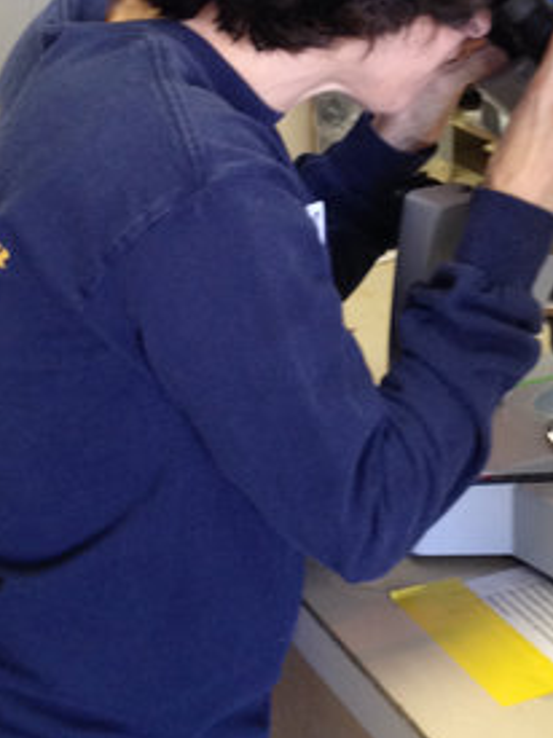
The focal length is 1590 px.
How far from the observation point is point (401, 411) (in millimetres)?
910

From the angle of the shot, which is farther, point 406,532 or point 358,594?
point 358,594

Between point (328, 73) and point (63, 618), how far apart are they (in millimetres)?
369

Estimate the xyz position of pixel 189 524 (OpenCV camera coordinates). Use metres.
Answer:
(-0.05, 0.09, 0.94)

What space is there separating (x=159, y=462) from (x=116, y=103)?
21 centimetres

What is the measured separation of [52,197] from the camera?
2.79 feet

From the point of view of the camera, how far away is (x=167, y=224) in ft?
2.67

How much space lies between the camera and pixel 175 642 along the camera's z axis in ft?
3.21

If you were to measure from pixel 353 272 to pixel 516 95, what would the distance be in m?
0.26

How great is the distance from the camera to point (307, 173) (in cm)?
125

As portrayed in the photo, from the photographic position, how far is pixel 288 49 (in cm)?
94

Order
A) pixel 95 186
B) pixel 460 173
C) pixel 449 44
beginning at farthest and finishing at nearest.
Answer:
pixel 460 173 > pixel 449 44 > pixel 95 186

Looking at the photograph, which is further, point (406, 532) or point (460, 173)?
point (460, 173)

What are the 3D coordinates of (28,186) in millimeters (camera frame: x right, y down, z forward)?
(-135, -100, 871)

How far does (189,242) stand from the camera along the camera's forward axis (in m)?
0.81

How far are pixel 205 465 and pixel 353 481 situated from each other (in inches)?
4.2

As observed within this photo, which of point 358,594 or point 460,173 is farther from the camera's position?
point 460,173

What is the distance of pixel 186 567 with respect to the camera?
95 centimetres

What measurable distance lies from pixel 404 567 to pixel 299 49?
1.26 ft

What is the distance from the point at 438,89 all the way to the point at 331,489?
0.40m

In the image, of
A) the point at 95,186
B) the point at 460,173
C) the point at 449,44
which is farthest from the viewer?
the point at 460,173

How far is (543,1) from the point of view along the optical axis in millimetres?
1044

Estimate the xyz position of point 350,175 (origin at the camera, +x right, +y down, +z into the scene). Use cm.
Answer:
(6, -15, 121)
